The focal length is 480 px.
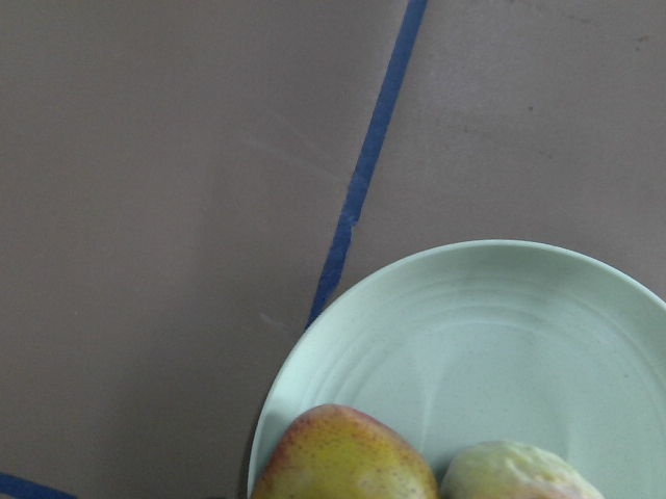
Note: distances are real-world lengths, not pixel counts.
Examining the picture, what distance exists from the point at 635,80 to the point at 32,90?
0.334 meters

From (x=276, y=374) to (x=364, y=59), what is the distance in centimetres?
17.8

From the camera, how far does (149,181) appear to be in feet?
0.857

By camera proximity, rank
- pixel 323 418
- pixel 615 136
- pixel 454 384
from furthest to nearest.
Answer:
pixel 615 136
pixel 454 384
pixel 323 418

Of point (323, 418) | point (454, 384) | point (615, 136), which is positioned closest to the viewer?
point (323, 418)

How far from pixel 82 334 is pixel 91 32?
0.551ft

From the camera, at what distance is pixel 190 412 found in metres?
0.248

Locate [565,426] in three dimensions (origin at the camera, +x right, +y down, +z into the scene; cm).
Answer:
(11.3, 8.8, 23.5)

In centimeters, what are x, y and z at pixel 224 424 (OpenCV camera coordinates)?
(-5.6, 9.1, 24.7)

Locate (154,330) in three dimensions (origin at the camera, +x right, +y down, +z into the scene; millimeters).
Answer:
(-95, 43, 253)

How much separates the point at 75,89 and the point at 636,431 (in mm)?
343

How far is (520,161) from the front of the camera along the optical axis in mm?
260

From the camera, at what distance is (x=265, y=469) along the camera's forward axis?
21.6 centimetres

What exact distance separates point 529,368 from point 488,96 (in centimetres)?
14.6

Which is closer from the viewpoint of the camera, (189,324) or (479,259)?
(479,259)

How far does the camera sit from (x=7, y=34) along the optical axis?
27.0 cm

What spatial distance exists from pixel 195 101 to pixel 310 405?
174 millimetres

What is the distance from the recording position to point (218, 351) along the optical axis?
251mm

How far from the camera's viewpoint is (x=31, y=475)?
0.246 meters

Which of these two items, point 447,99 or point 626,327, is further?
point 447,99

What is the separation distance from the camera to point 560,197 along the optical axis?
0.258 meters

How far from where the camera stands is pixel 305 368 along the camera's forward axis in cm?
22.7

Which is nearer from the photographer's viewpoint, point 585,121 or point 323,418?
point 323,418
